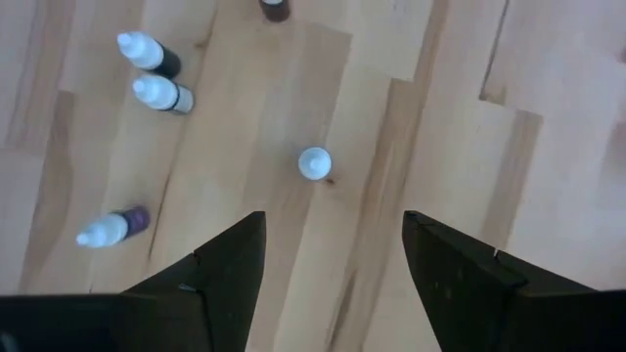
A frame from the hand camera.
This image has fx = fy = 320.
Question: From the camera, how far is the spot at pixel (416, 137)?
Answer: 0.203 m

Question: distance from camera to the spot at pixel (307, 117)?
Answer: 0.204 m

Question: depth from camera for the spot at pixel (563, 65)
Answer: 0.199 m

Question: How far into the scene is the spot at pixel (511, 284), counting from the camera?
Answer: 0.062 m

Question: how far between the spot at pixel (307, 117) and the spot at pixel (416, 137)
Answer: 0.071 m

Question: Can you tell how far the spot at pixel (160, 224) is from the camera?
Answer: 0.209 m

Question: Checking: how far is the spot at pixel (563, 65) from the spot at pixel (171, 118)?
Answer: 0.253 m

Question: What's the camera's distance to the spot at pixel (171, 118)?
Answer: 0.205 m

